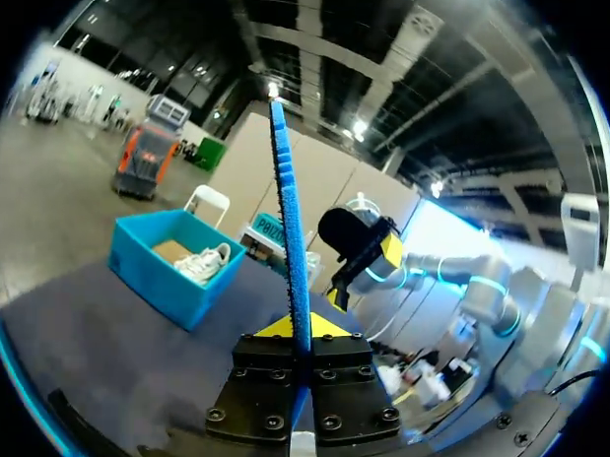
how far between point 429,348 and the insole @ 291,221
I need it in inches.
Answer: 122.4 in
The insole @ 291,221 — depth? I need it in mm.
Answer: 80 mm
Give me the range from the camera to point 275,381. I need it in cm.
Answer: 6.3 cm
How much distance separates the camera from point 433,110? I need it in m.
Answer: 3.683 m
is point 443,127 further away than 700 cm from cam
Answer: No
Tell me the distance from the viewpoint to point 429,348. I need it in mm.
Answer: 2118 mm
